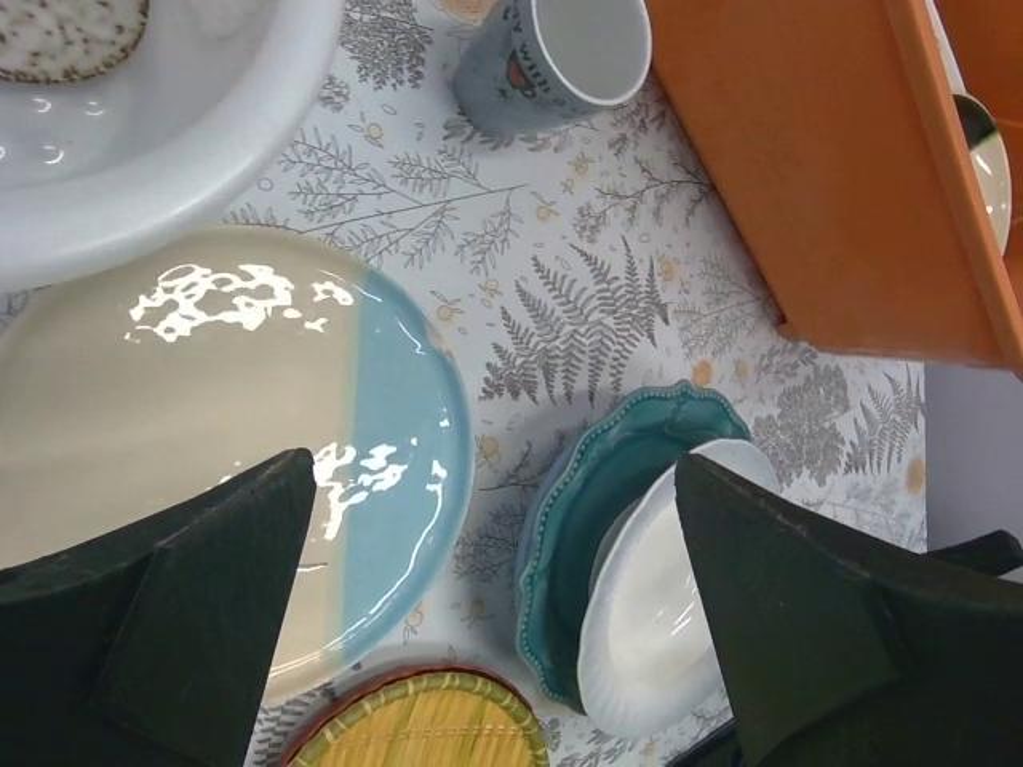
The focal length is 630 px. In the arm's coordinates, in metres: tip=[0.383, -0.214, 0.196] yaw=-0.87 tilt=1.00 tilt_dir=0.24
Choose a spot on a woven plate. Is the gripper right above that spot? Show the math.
Woven plate: at (424, 727)
Going straight down, the gripper lands at: (297, 421)
Error right in the image ≈ 0.069 m
Error up in the image ≈ -0.166 m
Image right, in the arm's axes = (cos(yaw), sin(yaw)) = (cos(-0.87), sin(-0.87)) = (0.645, -0.764)
Image up, in the arm's axes = (-sin(yaw), cos(yaw)) = (0.764, 0.645)
Move = error right · image right + error up · image up = 0.069 · (0.645, -0.764) + (-0.166) · (0.764, 0.645) = (-0.082, -0.160) m
Target = tip + move = (0.383, -0.214) + (-0.082, -0.160) = (0.301, -0.374) m
Length of the move = √((-0.082)² + (-0.160)²) = 0.180 m
Lined up (within 0.02 m)? 0.180 ≥ 0.02, so no
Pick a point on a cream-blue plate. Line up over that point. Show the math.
Cream-blue plate: at (208, 430)
Going straight down, the gripper lands at: (297, 421)
Error right in the image ≈ -0.036 m
Error up in the image ≈ -0.002 m
Image right, in the arm's axes = (cos(yaw), sin(yaw)) = (cos(-0.87), sin(-0.87)) = (0.645, -0.764)
Image up, in the arm's axes = (-sin(yaw), cos(yaw)) = (0.764, 0.645)
Move = error right · image right + error up · image up = -0.036 · (0.645, -0.764) + (-0.002) · (0.764, 0.645) = (-0.025, 0.026) m
Target = tip + move = (0.383, -0.214) + (-0.025, 0.026) = (0.358, -0.188) m
Length of the move = √((-0.025)² + 0.026²) = 0.036 m
Lined up before moving (within 0.02 m)? 0.036 ≥ 0.02, so no
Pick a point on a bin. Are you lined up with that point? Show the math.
Bin: at (175, 176)
Going straight down, the gripper lands at: (297, 421)
Error right in the image ≈ -0.064 m
Error up in the image ≈ 0.063 m
Image right, in the arm's axes = (cos(yaw), sin(yaw)) = (cos(-0.87), sin(-0.87)) = (0.645, -0.764)
Image up, in the arm's axes = (-sin(yaw), cos(yaw)) = (0.764, 0.645)
Move = error right · image right + error up · image up = -0.064 · (0.645, -0.764) + 0.063 · (0.764, 0.645) = (0.007, 0.090) m
Target = tip + move = (0.383, -0.214) + (0.007, 0.090) = (0.390, -0.124) m
Length of the move = √(0.007² + 0.090²) = 0.090 m
Lined up (within 0.02 m)? 0.090 ≥ 0.02, so no
